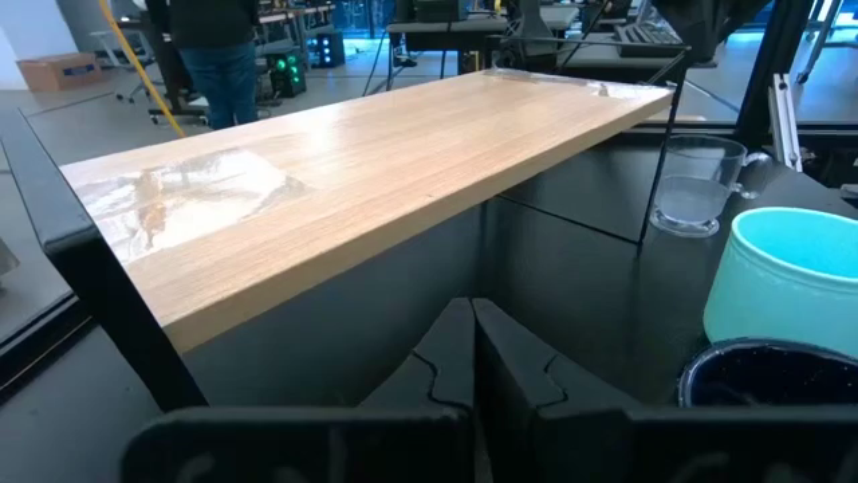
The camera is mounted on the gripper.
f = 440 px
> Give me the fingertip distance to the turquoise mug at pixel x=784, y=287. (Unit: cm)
21.1
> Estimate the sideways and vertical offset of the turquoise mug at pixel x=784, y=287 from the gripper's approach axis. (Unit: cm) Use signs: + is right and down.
[17.5, 4.2]
